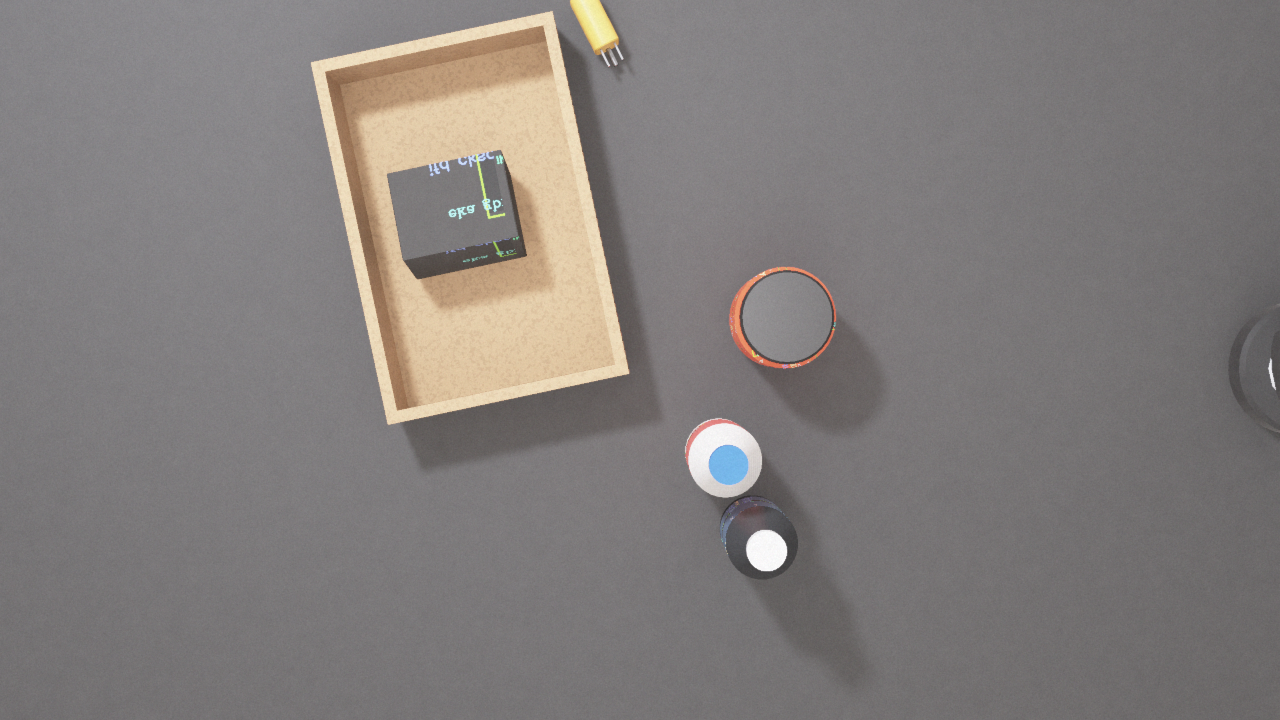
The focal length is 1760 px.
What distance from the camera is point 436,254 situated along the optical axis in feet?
4.666

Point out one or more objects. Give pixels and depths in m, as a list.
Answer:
- box (456, 214): 1.425 m

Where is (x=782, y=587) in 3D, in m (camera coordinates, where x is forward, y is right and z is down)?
(1.505, 0.122, 0.194)

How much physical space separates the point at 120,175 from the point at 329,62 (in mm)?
222

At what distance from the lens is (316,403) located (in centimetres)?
150.4

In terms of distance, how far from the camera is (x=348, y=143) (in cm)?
147.7

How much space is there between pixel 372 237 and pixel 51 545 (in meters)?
0.380

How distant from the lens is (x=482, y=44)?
1.455 m

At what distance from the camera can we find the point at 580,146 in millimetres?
1428

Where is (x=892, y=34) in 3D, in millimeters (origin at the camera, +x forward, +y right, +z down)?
(1503, 215, -277)

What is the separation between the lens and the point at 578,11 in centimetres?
146.9

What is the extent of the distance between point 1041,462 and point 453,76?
0.599 metres

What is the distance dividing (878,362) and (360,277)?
0.442 metres

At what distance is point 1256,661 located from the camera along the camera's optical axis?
150.6 cm

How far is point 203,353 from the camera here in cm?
150.4
